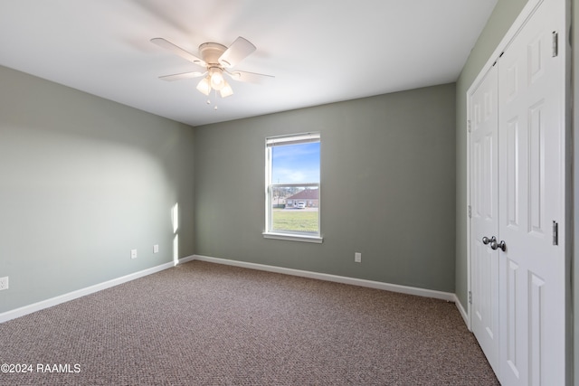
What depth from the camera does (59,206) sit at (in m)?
2.93

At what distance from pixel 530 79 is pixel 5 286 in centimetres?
449

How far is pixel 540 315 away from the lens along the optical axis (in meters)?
1.21

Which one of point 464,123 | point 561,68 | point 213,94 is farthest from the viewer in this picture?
point 213,94

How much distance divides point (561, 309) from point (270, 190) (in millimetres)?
3530

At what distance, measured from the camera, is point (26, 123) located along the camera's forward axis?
2674 mm

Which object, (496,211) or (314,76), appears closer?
(496,211)

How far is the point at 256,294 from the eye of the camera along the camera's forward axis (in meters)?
3.19

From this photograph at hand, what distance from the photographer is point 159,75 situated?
9.08 ft

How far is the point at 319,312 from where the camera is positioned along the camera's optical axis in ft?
8.87

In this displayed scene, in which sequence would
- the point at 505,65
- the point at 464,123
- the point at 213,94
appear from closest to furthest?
the point at 505,65 < the point at 464,123 < the point at 213,94

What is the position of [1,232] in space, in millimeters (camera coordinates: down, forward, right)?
(393, 2508, -2843)

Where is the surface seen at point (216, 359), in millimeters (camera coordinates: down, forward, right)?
(1275, 1946, -558)

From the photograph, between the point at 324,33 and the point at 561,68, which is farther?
the point at 324,33

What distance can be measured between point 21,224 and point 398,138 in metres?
4.32

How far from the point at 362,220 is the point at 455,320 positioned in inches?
56.7

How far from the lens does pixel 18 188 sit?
2.62 meters

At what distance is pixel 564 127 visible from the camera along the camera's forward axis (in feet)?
3.35

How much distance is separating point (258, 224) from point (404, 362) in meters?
2.79

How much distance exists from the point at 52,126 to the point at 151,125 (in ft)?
4.15

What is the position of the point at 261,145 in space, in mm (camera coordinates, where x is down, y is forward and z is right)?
(-774, 4184, -454)

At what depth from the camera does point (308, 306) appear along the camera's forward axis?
112 inches
